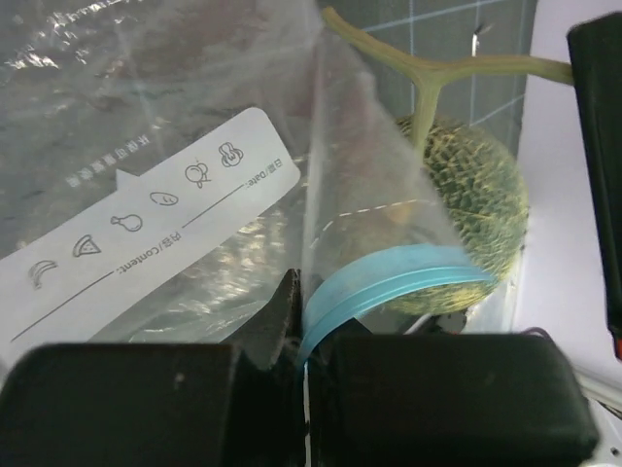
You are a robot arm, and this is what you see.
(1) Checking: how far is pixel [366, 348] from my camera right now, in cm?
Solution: Depth: 3.4 cm.
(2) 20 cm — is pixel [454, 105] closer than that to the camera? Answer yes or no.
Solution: No.
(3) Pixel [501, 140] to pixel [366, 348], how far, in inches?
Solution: approx 19.4 in
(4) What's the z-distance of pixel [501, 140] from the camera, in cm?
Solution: Its depth is about 45.7 cm.
